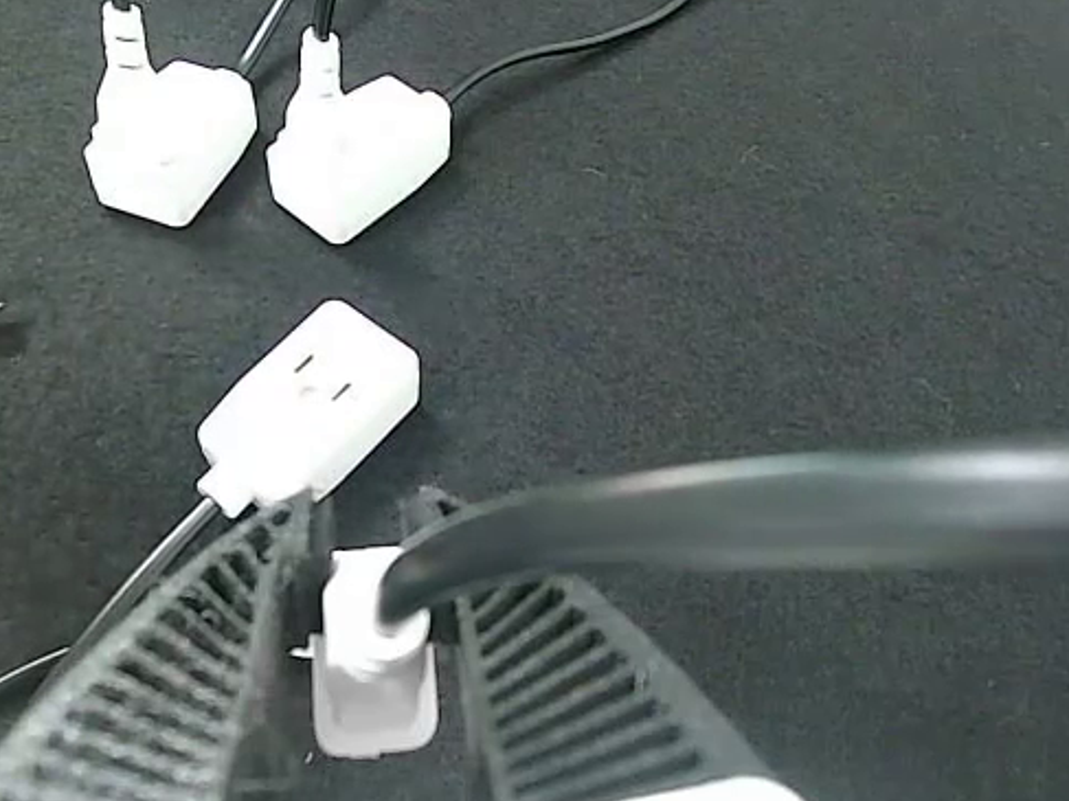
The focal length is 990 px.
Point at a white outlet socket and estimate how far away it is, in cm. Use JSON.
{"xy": [314, 398], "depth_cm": 22.4}
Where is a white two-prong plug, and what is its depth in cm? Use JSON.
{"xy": [372, 670], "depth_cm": 11.1}
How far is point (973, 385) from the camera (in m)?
0.249
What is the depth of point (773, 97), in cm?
30.8
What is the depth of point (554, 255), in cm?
27.2
